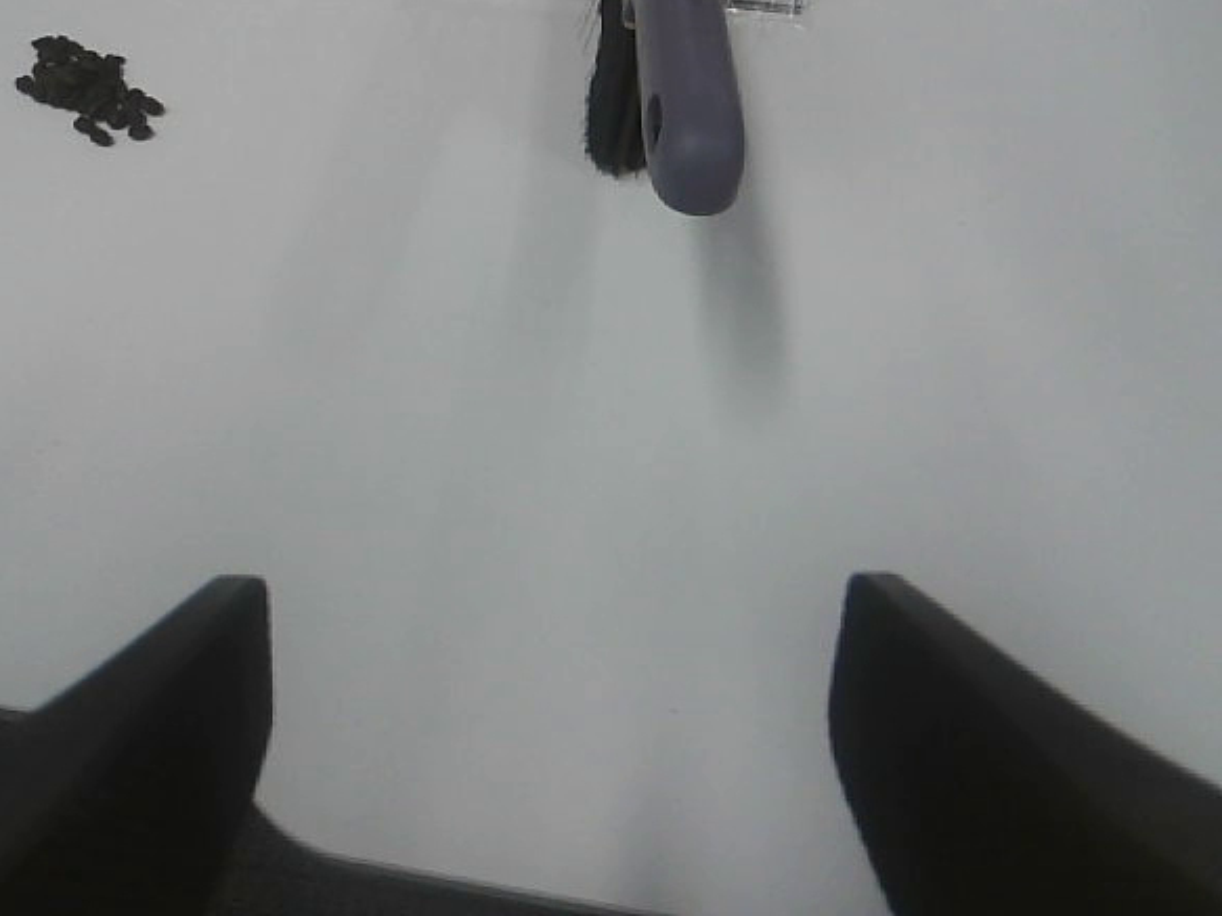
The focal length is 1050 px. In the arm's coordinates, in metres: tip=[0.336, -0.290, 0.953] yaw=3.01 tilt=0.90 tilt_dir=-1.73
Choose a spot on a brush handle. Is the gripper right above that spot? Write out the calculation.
Brush handle: pixel (673, 13)
Where the gripper would land: (514, 867)
Error right in the picture: about 0.046 m
Error up in the picture: about 0.227 m
Picture right, in the arm's axes = (cos(yaw), sin(yaw)) = (cos(3.01), sin(3.01)) = (-0.991, 0.131)
Picture up, in the arm's axes = (-sin(yaw), cos(yaw)) = (-0.131, -0.991)
Move = error right * picture right + error up * picture up = 0.046 * (-0.991, 0.131) + 0.227 * (-0.131, -0.991) = (-0.075, -0.219) m
Target = tip + move = (0.336, -0.290) + (-0.075, -0.219) = (0.261, -0.509) m
Distance to move = sqrt((-0.075)^2 + (-0.219)^2) = 0.231 m
Lined up (within 0.02 m)? 0.231 >= 0.02, so no
